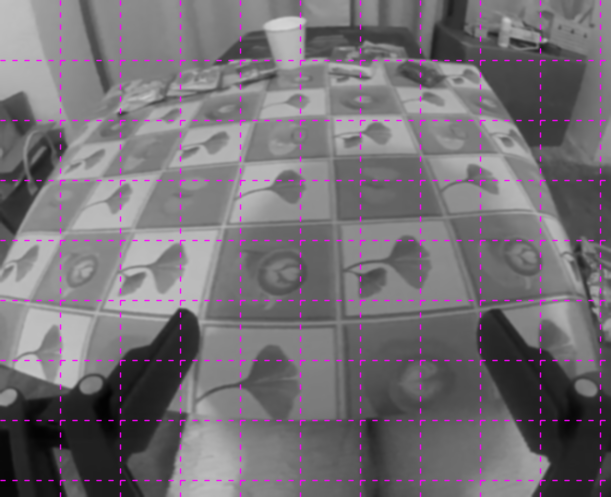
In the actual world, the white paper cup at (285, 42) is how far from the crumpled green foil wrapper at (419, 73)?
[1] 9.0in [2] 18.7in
[1]
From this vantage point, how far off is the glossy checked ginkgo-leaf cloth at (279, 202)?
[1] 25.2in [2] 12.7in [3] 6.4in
[2]
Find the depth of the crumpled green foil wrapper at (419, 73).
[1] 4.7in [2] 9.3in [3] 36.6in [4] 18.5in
[4]
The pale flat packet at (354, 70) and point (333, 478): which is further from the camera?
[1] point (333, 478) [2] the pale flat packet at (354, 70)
[2]
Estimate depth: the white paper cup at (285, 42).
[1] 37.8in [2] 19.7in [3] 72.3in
[2]
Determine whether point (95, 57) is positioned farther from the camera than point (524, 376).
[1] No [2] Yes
[2]
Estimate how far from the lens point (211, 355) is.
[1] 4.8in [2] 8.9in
[2]
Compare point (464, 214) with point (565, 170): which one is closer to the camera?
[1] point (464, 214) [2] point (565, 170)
[1]
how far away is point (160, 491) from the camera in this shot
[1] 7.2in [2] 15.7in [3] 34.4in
[1]
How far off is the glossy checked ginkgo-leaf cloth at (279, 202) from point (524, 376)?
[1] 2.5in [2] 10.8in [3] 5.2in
[2]
